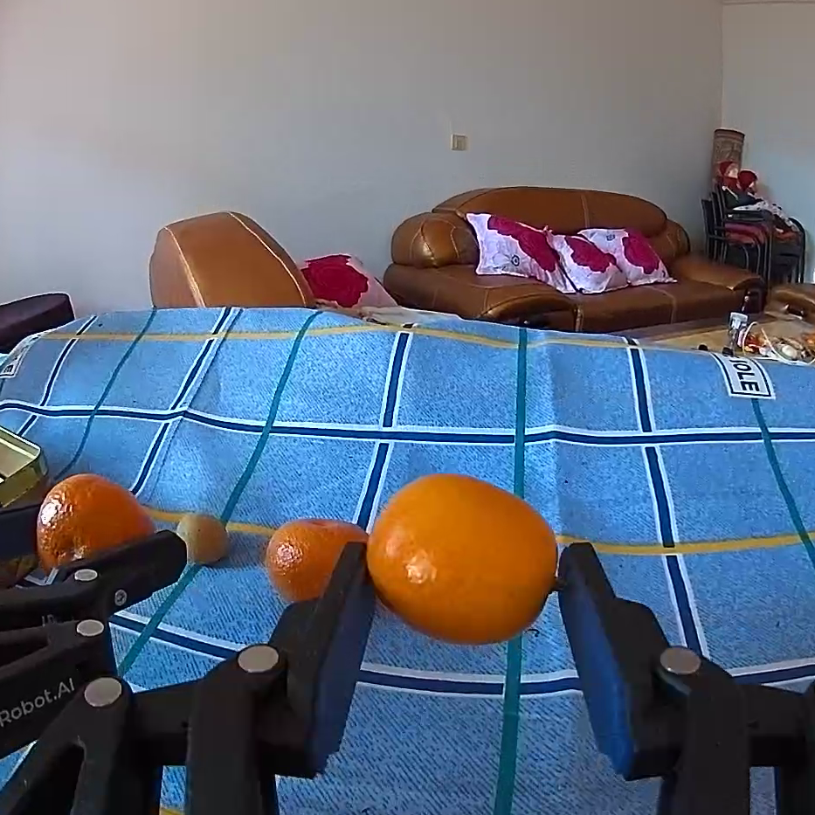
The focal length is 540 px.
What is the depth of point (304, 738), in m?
0.063
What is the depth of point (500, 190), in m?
2.682
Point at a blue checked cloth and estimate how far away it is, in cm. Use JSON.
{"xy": [804, 524], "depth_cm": 24.0}
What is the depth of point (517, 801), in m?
0.136
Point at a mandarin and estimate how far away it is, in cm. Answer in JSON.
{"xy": [459, 555], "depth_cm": 9.9}
